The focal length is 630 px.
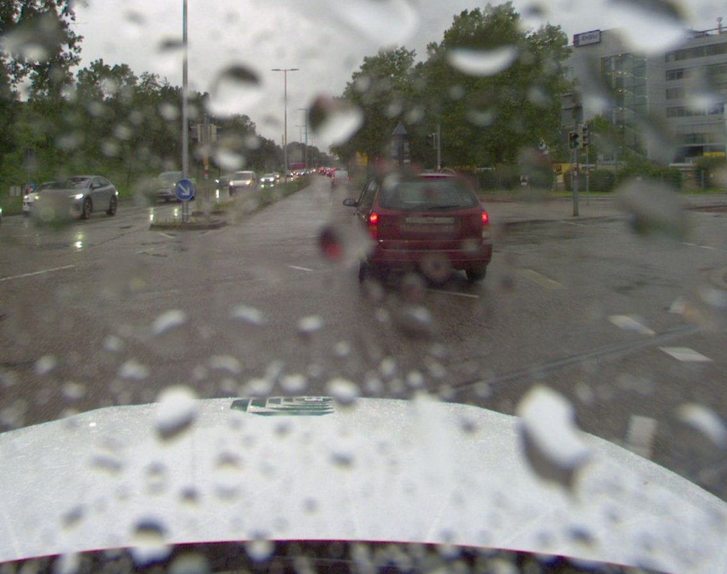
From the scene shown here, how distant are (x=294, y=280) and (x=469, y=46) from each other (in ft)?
163

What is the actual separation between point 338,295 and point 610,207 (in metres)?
21.5

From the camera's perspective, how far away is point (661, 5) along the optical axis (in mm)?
12057

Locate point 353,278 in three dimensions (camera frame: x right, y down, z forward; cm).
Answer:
(-18, -12, 785)

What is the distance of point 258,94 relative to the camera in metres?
16.7

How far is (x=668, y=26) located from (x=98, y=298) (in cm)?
1139

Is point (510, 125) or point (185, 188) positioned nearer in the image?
point (185, 188)

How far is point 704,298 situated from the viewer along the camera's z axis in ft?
25.3

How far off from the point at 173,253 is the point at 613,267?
451 inches

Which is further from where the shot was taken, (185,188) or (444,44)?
(444,44)

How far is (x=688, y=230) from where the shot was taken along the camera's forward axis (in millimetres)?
16026

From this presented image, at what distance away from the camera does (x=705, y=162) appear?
137 feet

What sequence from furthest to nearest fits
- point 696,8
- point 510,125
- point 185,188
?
point 510,125
point 185,188
point 696,8

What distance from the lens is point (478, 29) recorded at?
5248cm

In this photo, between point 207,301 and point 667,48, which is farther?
point 207,301

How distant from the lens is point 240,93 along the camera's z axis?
54.9ft

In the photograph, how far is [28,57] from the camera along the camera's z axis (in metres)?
34.7

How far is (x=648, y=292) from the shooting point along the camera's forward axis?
26.1 ft

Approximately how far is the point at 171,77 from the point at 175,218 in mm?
3914

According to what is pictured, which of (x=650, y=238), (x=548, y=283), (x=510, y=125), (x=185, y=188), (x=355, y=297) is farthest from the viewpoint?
(x=510, y=125)

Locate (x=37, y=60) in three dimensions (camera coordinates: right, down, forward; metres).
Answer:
(-18.82, -12.53, 32.00)

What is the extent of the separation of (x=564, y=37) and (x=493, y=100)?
738 centimetres

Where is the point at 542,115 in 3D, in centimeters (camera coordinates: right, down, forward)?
(1429, -1390, 5193)
